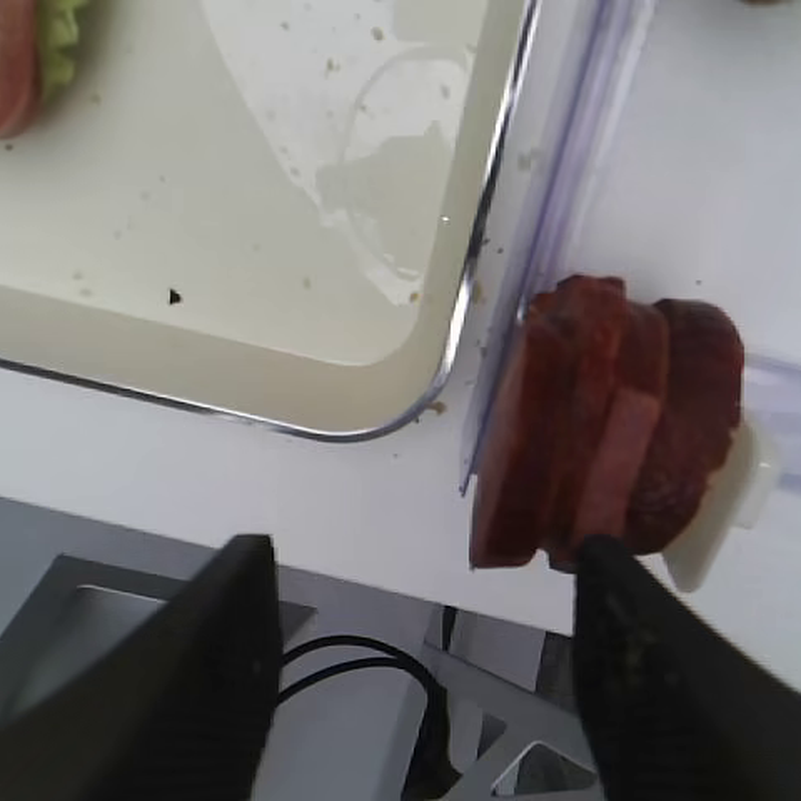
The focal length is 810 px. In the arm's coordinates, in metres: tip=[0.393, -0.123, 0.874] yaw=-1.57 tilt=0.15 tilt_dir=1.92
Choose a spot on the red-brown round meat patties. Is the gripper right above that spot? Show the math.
Red-brown round meat patties: pixel (608, 428)
Going straight down, the gripper lands at: (481, 334)
Error right in the picture ≈ 0.028 m
Error up in the picture ≈ 0.006 m (as if seen from straight overhead; perspective puts the point's pixel below the landing spot)
Picture right, in the arm's axes = (cos(yaw), sin(yaw)) = (cos(-1.57), sin(-1.57)) = (0.001, -1.000)
Picture up, in the arm's axes = (-sin(yaw), cos(yaw)) = (1.000, 0.001)
Move = error right * picture right + error up * picture up = 0.028 * (0.001, -1.000) + 0.006 * (1.000, 0.001) = (0.006, -0.028) m
New position = tip + move = (0.393, -0.123) + (0.006, -0.028) = (0.399, -0.151) m
Length of the move = sqrt(0.006^2 + (-0.028)^2) = 0.029 m
Lined up (within 0.02 m)? 0.029 >= 0.02, so no
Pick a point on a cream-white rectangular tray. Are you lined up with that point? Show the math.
Cream-white rectangular tray: pixel (222, 359)
Going straight down, the gripper lands at: (481, 334)
Error right in the picture ≈ -0.068 m
Error up in the picture ≈ -0.006 m
Picture right, in the arm's axes = (cos(yaw), sin(yaw)) = (cos(-1.57), sin(-1.57)) = (0.001, -1.000)
Picture up, in the arm's axes = (-sin(yaw), cos(yaw)) = (1.000, 0.001)
Move = error right * picture right + error up * picture up = -0.068 * (0.001, -1.000) + (-0.006) * (1.000, 0.001) = (-0.006, 0.068) m
New position = tip + move = (0.393, -0.123) + (-0.006, 0.068) = (0.387, -0.055) m
Length of the move = sqrt((-0.006)^2 + 0.068^2) = 0.068 m
Lined up (within 0.02 m)? 0.068 >= 0.02, so no
